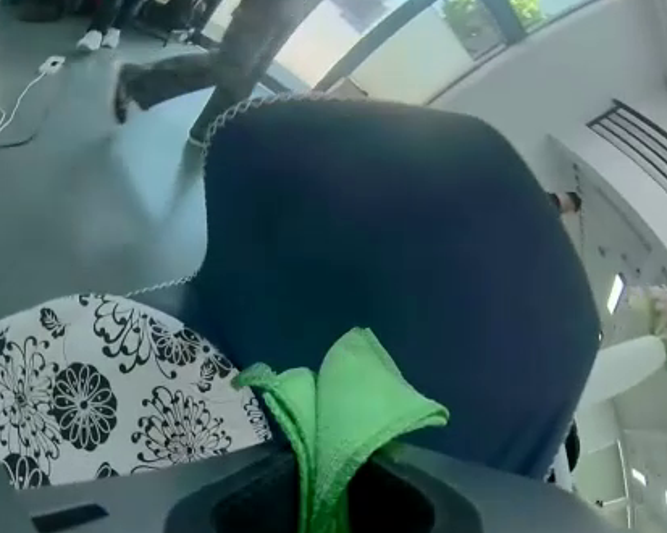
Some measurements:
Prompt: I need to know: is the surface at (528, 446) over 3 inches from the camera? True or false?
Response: true

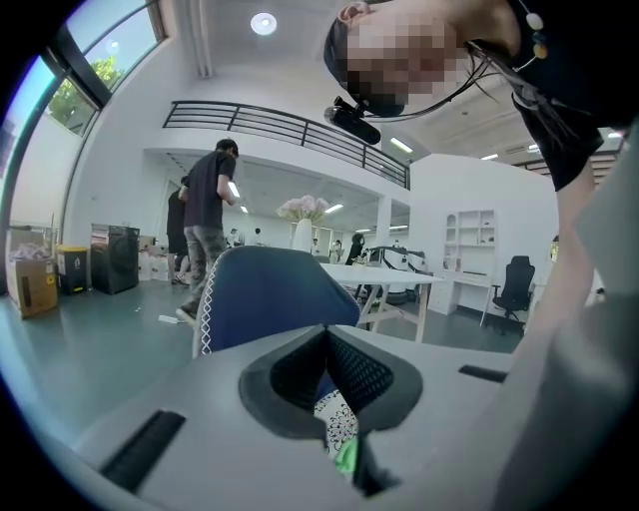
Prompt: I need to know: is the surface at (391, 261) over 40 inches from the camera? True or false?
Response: true

